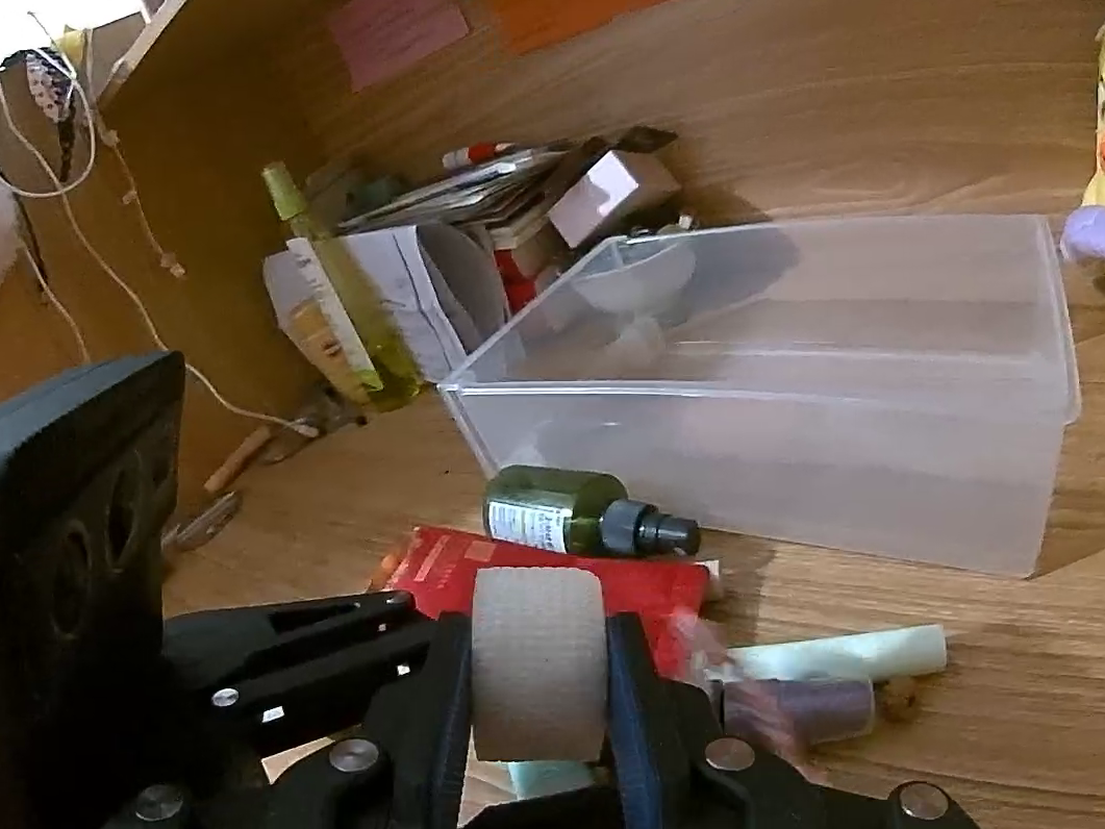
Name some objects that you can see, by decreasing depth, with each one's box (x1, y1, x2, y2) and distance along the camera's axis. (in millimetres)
1. yellow glass bottle: [263, 161, 423, 411], 488 mm
2. white small box: [549, 151, 680, 248], 395 mm
3. clear plastic box: [440, 216, 1079, 576], 278 mm
4. green spray bottle: [484, 466, 700, 556], 255 mm
5. light green tube: [728, 624, 947, 682], 170 mm

